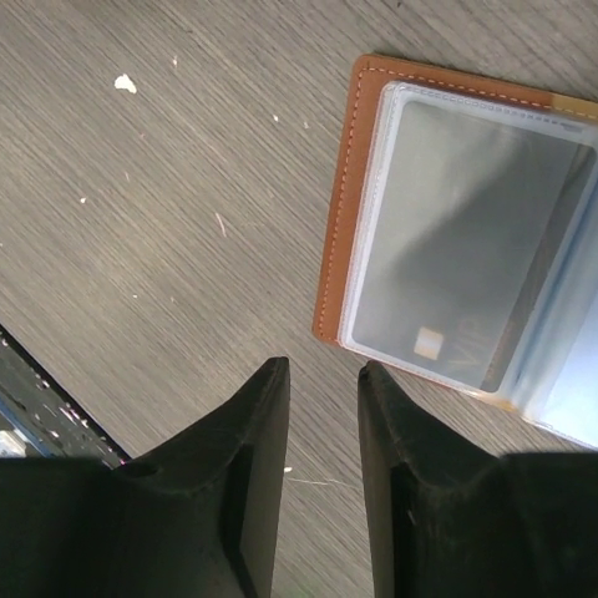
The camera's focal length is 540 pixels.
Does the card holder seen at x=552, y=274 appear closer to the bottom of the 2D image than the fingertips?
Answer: No.
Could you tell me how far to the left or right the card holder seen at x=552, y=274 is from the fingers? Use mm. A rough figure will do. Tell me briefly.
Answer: 68 mm to the right.
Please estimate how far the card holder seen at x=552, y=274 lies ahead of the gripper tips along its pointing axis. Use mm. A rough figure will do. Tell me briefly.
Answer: 25 mm more.
